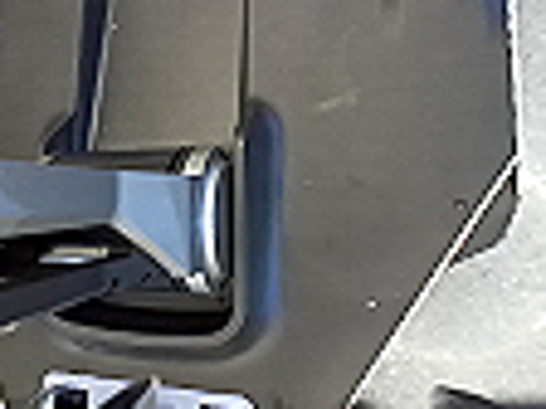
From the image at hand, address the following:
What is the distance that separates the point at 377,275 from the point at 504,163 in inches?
5.23

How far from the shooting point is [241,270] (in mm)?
361

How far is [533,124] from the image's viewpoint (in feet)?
2.03

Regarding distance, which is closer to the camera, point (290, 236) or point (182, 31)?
point (290, 236)

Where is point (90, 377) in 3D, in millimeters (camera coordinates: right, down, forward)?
(-180, 171, 424)

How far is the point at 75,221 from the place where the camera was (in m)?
0.22

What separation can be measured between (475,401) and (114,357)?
0.35 meters

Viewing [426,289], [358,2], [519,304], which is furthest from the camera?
[519,304]

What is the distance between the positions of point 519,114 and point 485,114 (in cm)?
2.5

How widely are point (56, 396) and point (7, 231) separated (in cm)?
32.0

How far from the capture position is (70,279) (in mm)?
228

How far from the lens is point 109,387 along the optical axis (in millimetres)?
417

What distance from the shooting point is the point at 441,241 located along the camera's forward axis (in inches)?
14.37

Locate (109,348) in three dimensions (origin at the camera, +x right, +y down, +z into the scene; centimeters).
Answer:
(-15.8, 13.9, 41.7)

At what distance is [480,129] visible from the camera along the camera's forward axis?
372 mm

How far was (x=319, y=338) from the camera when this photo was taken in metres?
0.37

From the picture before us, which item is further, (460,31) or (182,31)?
(182,31)

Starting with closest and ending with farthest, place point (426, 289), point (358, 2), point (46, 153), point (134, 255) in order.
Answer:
1. point (134, 255)
2. point (426, 289)
3. point (358, 2)
4. point (46, 153)

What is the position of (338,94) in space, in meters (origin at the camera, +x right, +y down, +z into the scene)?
(0.057, -0.097, 0.392)

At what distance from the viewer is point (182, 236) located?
1.033 ft

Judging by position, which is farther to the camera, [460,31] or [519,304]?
[519,304]

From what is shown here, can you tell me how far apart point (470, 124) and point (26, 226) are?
335 millimetres

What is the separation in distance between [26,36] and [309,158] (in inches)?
14.15
